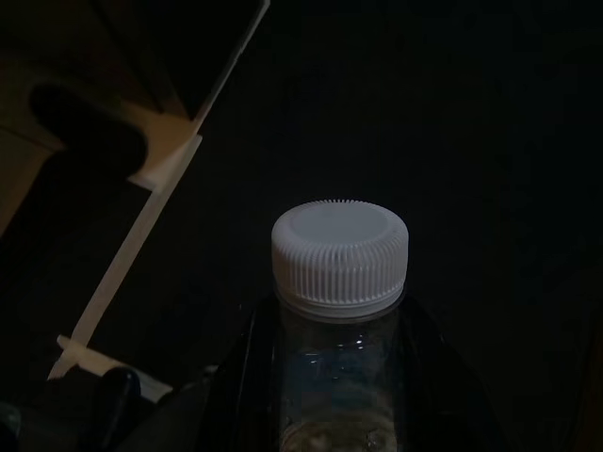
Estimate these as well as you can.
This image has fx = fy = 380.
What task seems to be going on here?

Gripping or handling a bottle

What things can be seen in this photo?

A clear bottle with a white lid, dark gripper parts, pale strips of tape and a dark surface are in view.

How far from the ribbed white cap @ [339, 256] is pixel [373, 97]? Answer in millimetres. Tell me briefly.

They're about 576 millimeters apart.

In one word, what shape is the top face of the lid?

Round

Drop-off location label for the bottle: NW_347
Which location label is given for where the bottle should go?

The bottle should go to NW_347.

